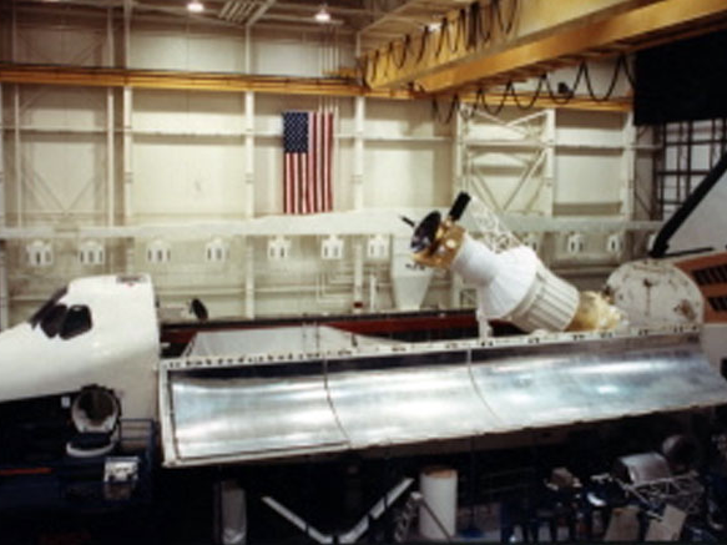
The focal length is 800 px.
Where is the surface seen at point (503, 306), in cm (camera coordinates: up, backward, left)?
(-46, -1096, -192)

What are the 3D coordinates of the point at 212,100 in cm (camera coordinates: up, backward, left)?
(381, -1772, 334)

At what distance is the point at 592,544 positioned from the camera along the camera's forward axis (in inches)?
313

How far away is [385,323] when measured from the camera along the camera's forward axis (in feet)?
43.5

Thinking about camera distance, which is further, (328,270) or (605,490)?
(328,270)

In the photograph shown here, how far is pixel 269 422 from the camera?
878 centimetres

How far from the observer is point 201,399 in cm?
874

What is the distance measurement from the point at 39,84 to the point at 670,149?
52.9 feet

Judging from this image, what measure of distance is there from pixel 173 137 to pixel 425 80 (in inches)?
225

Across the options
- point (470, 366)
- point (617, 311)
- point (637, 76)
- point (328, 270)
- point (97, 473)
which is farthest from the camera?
point (328, 270)

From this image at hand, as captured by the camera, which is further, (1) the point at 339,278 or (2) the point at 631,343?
(1) the point at 339,278

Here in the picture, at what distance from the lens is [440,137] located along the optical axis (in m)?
19.5

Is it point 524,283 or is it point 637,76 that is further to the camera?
point 637,76

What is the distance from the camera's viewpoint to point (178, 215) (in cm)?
1770

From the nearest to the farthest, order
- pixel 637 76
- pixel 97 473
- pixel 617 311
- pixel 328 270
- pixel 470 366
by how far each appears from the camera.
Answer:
pixel 97 473 < pixel 470 366 < pixel 617 311 < pixel 637 76 < pixel 328 270

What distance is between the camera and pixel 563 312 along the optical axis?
1117cm

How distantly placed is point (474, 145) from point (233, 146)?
6.02 meters

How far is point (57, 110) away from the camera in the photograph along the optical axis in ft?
55.1

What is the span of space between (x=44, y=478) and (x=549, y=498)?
18.0ft

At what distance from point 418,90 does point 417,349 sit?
394 inches

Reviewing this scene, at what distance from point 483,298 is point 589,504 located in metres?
3.37

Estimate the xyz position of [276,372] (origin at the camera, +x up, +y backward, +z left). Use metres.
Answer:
(-1.15, -9.21, 1.01)

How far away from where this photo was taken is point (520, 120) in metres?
20.3
